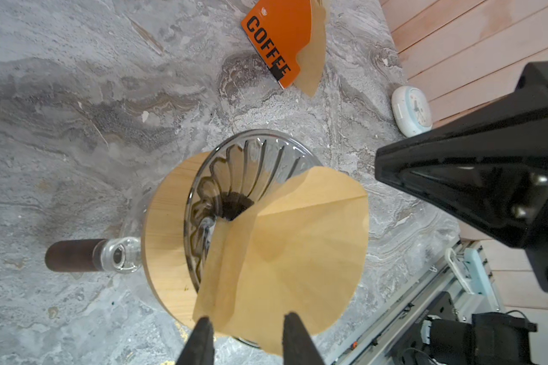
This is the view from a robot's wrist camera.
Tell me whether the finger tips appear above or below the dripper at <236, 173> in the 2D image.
below
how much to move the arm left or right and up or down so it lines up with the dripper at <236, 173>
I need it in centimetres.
left by 0.6 cm; up by 0.5 cm
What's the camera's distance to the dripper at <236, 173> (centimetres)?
17.6 cm
